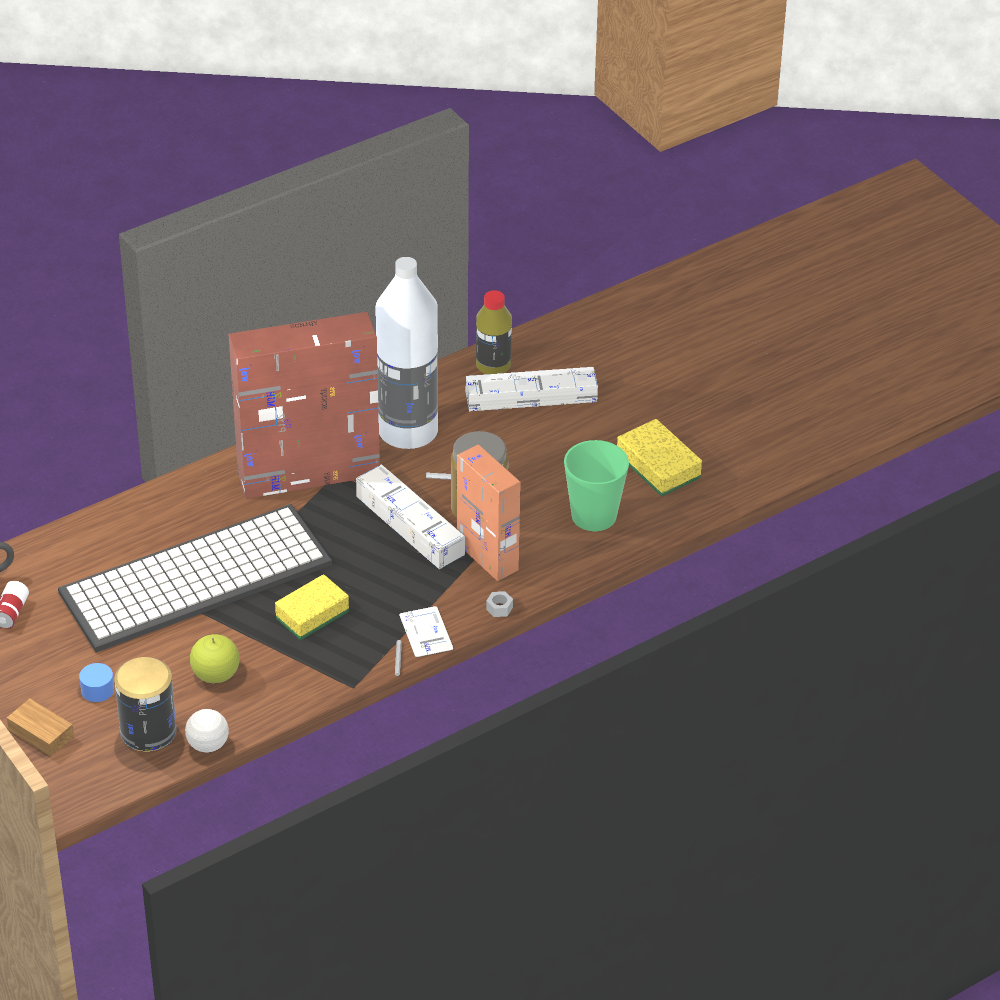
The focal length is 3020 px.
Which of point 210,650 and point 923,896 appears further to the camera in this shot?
point 923,896

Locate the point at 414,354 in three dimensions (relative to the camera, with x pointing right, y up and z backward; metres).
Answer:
(-0.121, 0.207, -4.280)

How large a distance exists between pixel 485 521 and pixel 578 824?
476mm

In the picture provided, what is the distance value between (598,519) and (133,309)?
4.703 feet

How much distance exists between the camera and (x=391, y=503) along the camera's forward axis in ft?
13.974

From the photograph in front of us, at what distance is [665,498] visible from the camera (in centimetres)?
433.1

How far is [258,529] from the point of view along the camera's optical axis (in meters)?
4.254

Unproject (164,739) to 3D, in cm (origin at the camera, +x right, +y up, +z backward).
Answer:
(-44.1, -31.4, -396.0)

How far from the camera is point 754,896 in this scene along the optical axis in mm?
4290

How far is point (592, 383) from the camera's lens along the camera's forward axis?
4461 millimetres

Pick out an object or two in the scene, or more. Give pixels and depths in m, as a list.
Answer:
- cylinder [96, 682]: 4.017 m

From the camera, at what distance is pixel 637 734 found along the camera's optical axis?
3.867 m

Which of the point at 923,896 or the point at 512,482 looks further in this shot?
the point at 923,896

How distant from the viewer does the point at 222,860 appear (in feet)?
11.557

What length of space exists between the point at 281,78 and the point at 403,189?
1203 mm

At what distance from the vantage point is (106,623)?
411.2 cm

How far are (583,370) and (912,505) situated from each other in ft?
4.551

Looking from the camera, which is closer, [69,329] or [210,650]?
[210,650]
